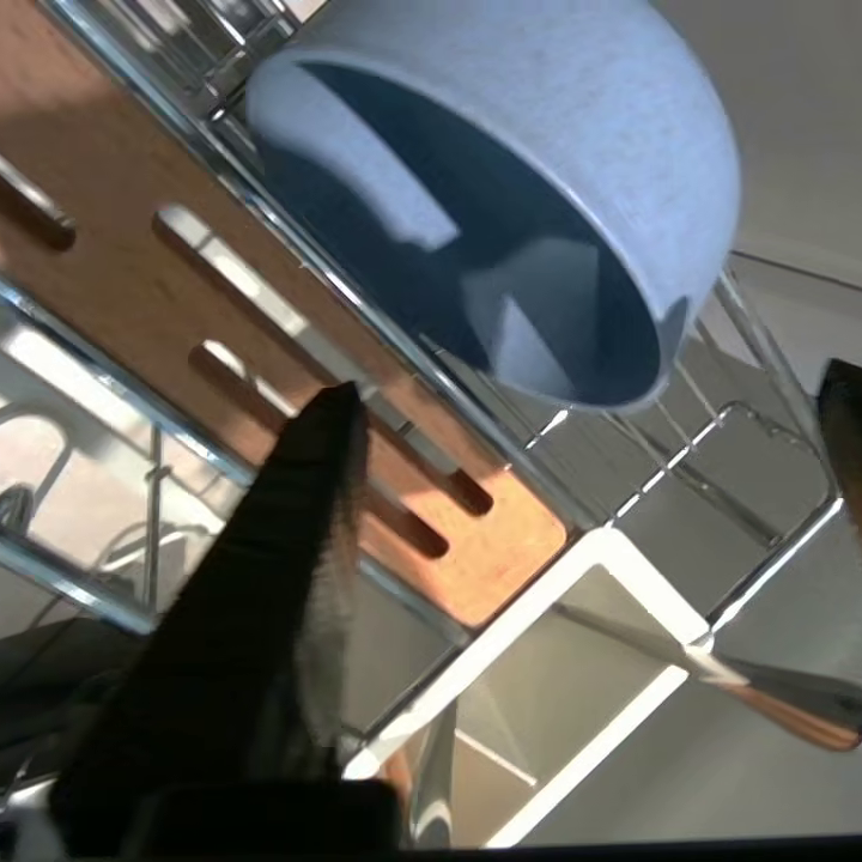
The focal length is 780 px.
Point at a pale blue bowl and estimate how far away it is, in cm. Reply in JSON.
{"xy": [592, 131], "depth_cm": 12.3}
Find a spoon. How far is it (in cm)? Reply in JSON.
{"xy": [797, 699], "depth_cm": 22.4}
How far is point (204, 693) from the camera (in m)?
0.069
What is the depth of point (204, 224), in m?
0.161
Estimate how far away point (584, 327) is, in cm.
19.3
